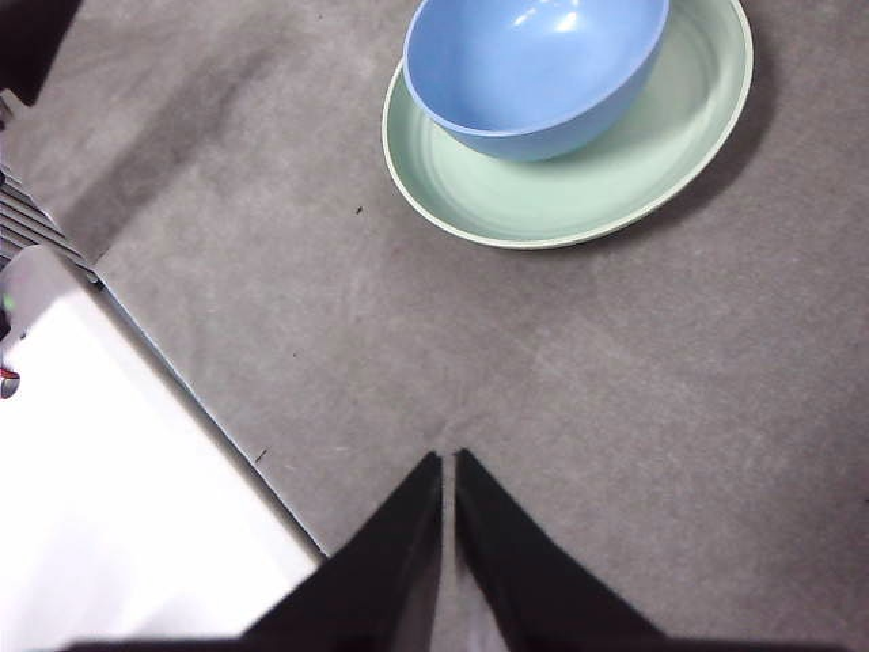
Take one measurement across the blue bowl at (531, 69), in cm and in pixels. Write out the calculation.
True size ≈ 11.8 cm
Edge pixels: (405, 80), (644, 80)
Size in pixels = 644 − 405 = 239 px
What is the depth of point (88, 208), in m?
0.469
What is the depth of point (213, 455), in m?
0.348
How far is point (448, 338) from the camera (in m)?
0.326
